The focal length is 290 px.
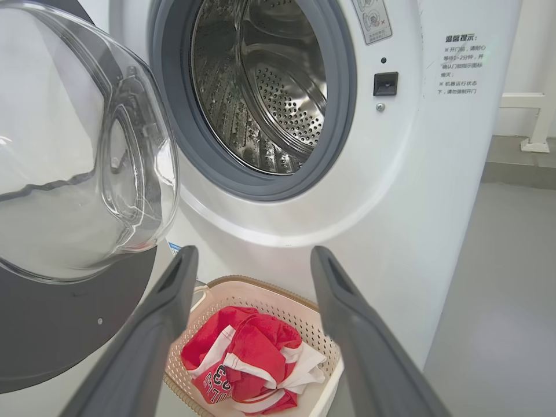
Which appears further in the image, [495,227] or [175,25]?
[495,227]

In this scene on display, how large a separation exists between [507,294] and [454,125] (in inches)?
22.13

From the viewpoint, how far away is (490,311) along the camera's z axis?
0.623 metres

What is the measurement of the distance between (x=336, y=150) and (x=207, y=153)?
10.74 inches

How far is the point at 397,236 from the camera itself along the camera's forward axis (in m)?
0.379

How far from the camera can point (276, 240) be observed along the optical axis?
51.1 cm

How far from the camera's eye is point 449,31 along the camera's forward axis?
26.0 cm

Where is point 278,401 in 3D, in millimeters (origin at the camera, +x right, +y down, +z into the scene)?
(0, 325, 457)

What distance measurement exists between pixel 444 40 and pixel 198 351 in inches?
21.97

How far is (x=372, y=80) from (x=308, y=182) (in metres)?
0.152

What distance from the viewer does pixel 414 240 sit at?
1.212 feet

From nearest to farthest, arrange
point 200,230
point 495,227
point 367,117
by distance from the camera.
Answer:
point 367,117 → point 200,230 → point 495,227

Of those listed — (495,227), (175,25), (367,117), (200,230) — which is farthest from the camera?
(495,227)

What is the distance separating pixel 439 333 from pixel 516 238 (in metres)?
0.417

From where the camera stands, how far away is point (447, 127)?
0.967ft

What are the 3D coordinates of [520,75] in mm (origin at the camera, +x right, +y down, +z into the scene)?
(823, -451, 1065)

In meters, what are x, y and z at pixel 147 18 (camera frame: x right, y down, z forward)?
(-0.198, -0.287, 0.425)

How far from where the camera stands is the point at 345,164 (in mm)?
389

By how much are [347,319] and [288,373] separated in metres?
0.455

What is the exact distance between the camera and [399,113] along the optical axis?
32.5 cm

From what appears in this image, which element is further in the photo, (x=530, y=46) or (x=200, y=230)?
(x=530, y=46)

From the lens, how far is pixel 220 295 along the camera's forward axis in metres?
0.579

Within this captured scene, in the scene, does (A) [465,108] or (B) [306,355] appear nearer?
(A) [465,108]
